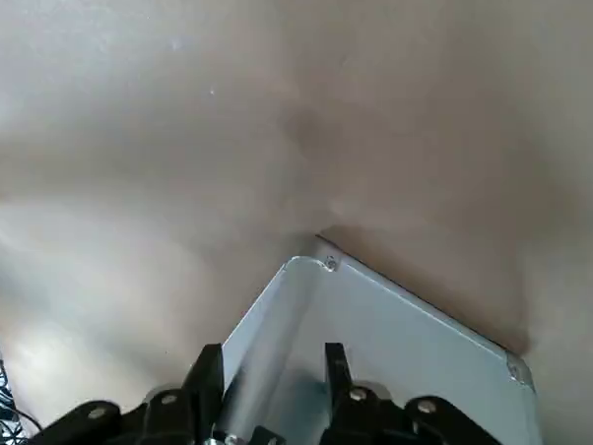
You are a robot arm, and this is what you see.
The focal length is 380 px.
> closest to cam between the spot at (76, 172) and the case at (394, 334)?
Between the case at (394, 334) and the spot at (76, 172), the nearer to the camera turns out to be the case at (394, 334).
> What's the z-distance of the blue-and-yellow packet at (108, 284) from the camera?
The camera can't see the blue-and-yellow packet from here.
